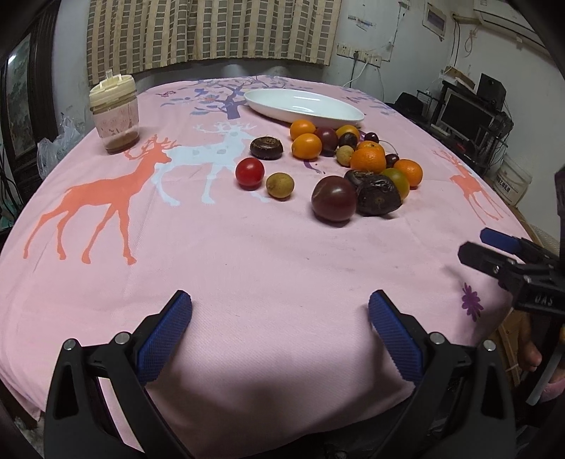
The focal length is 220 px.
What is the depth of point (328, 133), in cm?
27.1
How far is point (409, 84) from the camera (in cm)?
113.5
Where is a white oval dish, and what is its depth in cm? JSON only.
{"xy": [299, 102], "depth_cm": 46.0}
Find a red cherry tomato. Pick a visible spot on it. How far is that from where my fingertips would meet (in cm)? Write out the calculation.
Where the fingertips would meet: pixel (279, 289), depth: about 13.1 cm
Red cherry tomato: pixel (250, 171), depth: about 20.1 cm
Forward = object depth - fingertip depth = 20.1 - 13.1 = 7.0 cm
Right of the fingertips: about -2.8 cm
Down from the fingertips: about -9.3 cm
Distance = sqrt(forward^2 + right^2 + down^2) = sqrt(7.0^2 + (-2.8)^2 + (-9.3)^2) = 12.0 cm
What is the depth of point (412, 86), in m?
1.145
